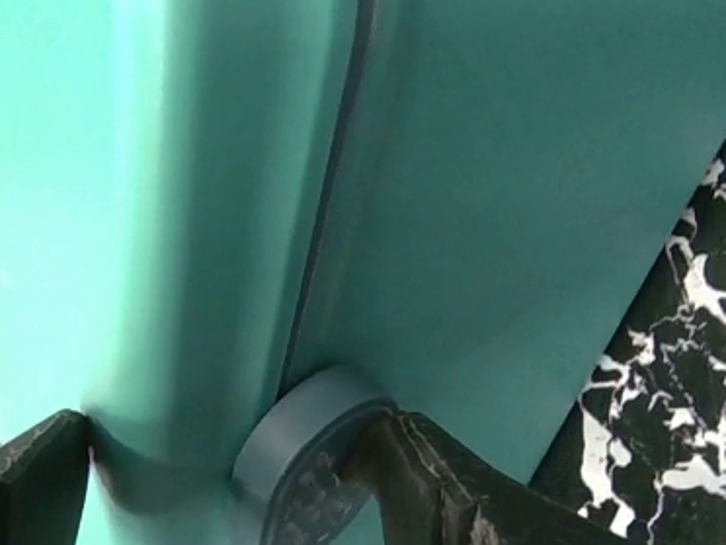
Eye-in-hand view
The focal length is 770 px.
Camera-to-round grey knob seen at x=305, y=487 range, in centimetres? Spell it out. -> Fourteen centimetres
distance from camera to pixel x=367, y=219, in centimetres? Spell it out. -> Thirteen centimetres
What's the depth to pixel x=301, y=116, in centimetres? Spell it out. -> Eleven centimetres
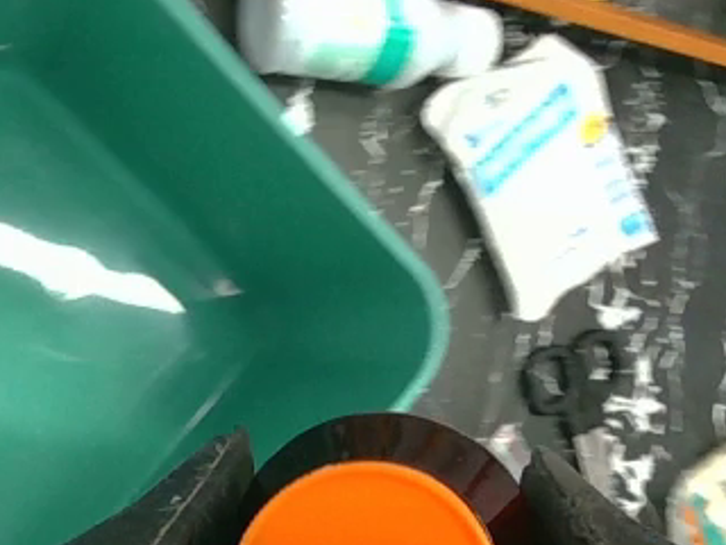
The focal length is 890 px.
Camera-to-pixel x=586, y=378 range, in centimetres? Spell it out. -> Forty-three centimetres
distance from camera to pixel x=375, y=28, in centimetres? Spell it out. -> Thirty-four centimetres
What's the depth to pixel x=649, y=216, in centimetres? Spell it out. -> Forty-six centimetres
